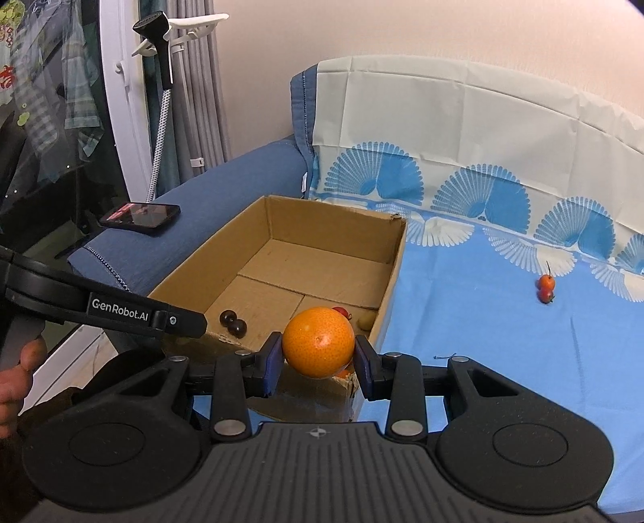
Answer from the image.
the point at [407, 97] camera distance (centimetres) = 64
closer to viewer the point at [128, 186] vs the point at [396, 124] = point at [396, 124]
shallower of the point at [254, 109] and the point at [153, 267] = point at [153, 267]
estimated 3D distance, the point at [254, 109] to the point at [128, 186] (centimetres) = 60
